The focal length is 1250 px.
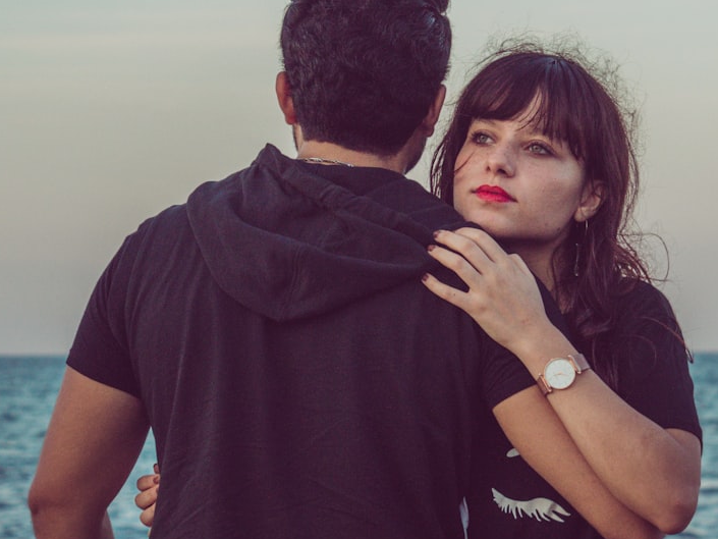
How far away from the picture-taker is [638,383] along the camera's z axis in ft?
8.59

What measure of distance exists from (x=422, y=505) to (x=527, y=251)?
1000 millimetres

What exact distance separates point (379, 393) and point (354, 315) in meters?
0.14

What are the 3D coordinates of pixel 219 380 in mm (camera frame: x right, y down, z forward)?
(-244, 194, 2192)

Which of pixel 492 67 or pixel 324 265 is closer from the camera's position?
pixel 324 265

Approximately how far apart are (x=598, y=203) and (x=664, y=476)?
37.5 inches

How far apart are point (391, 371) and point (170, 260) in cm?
48

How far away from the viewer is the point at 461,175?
295 centimetres

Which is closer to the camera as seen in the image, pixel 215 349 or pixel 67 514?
pixel 215 349

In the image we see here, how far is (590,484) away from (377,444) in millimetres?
421

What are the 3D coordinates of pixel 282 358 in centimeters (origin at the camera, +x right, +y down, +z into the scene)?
(-13, 16, 220)

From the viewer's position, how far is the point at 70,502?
2606 mm

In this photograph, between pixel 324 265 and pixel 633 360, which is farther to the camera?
pixel 633 360

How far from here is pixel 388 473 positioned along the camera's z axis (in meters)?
2.15

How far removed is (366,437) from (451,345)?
218 mm

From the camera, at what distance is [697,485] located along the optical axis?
240cm

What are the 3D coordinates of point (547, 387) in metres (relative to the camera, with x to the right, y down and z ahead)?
(0.34, 0.21, 2.23)

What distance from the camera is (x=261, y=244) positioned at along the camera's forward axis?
218cm

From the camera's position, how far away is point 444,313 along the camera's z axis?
2187 millimetres

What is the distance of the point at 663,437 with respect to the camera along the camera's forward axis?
2.33 meters

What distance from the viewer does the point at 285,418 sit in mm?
2192
